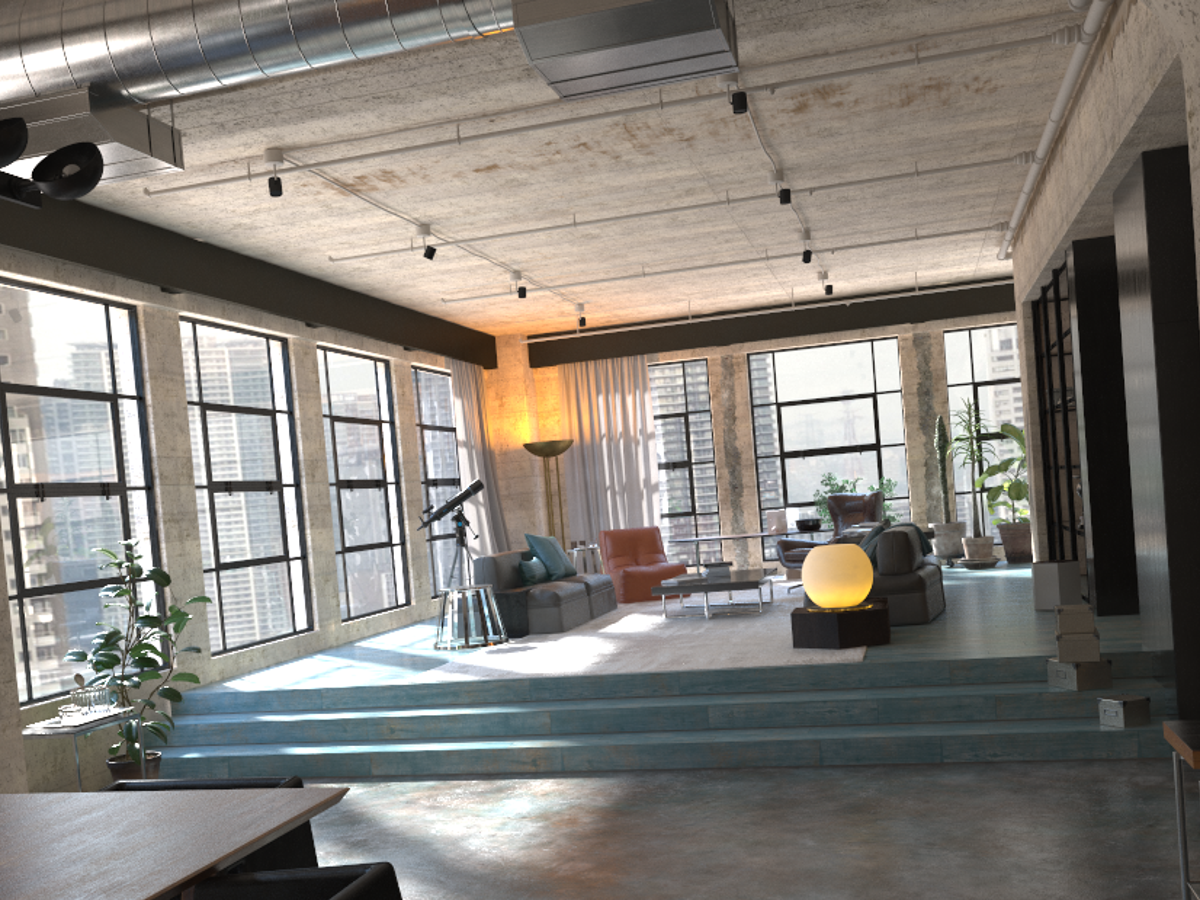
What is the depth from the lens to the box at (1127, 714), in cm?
667.9
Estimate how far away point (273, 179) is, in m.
7.24
